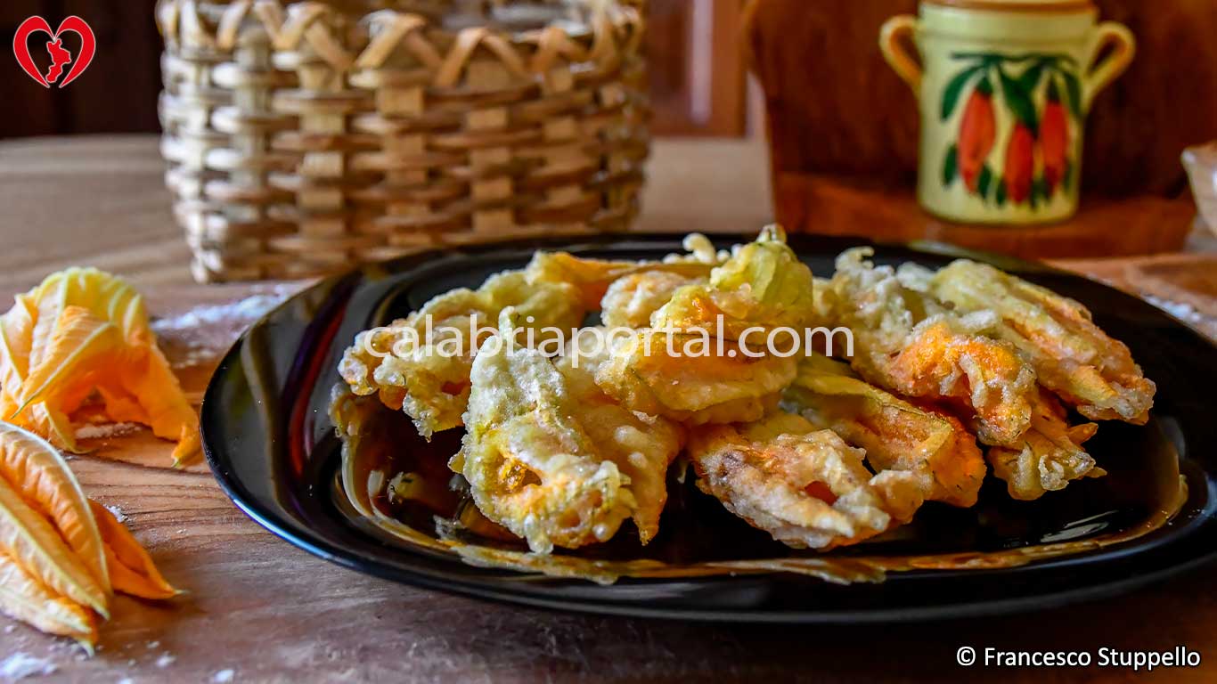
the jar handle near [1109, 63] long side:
1.6 inches
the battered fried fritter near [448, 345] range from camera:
21.8 inches
